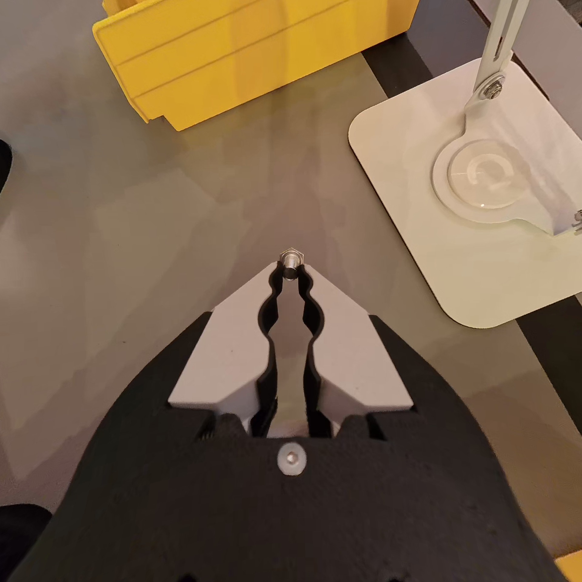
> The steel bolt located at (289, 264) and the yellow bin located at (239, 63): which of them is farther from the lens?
yellow bin
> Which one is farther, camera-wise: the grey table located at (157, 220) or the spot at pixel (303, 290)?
grey table located at (157, 220)
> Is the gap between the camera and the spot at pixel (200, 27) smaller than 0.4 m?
Yes
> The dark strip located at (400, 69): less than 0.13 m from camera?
No
